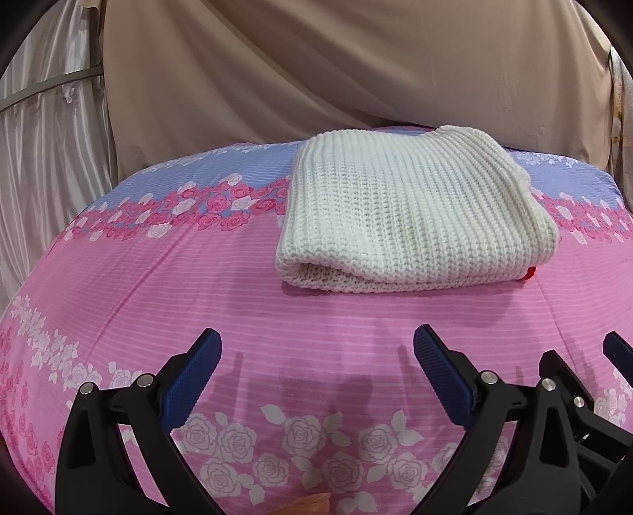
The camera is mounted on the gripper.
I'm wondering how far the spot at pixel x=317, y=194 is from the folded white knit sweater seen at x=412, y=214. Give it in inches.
approx. 2.7 in

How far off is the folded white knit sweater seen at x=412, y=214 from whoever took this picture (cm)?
approx. 15.7 cm

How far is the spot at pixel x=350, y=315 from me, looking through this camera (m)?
approx. 0.161 m

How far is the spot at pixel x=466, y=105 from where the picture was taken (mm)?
approx. 361 mm

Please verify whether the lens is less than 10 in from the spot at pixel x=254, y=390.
yes

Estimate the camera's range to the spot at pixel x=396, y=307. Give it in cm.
approx. 16.1 cm

